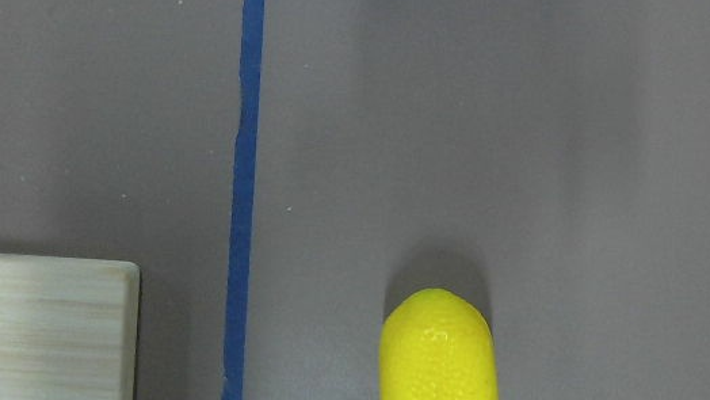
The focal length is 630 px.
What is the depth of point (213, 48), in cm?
29.4
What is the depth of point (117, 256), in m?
0.293
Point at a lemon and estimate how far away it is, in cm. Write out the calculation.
Location: (438, 391)
Edges: (380, 390), (497, 390)
Span in pixels = 497 - 380 = 117 px
Physical span ≈ 5.0 cm
Depth = focal length * physical span / span in pixels = 630 * 5.0 / 117 = 26.9 cm
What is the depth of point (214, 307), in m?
0.296
